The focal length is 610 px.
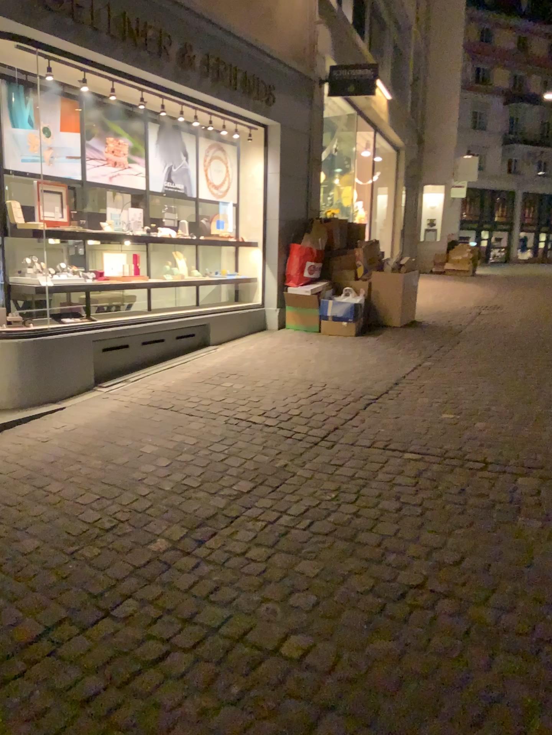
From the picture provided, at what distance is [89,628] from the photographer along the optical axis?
210cm

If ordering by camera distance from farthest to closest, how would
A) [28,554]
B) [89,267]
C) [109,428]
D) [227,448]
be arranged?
[89,267]
[109,428]
[227,448]
[28,554]

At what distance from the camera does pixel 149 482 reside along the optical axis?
3168mm

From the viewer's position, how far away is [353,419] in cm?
399

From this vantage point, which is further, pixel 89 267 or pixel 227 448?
pixel 89 267

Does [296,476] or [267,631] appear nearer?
[267,631]

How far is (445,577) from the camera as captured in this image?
220cm

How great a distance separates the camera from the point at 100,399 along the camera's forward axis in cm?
445

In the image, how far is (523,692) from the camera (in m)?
1.65

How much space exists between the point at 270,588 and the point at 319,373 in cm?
287

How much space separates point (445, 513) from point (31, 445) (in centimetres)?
241

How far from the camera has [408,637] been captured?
1912 millimetres

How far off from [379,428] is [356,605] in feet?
5.93

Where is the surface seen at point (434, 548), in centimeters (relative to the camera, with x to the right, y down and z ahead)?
(63, 75, 240)

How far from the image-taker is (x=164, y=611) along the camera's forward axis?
216 centimetres

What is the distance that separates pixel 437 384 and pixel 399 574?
2549 millimetres

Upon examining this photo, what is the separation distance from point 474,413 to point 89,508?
2.44 m

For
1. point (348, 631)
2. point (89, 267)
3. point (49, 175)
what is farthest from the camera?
point (89, 267)

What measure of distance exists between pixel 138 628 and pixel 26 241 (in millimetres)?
3354

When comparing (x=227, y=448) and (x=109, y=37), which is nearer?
(x=227, y=448)

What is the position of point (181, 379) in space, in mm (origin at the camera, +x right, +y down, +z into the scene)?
(-754, 158, 4891)

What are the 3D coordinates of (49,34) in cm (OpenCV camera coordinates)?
(-145, -209, 390)

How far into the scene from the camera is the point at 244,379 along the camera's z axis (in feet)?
16.0
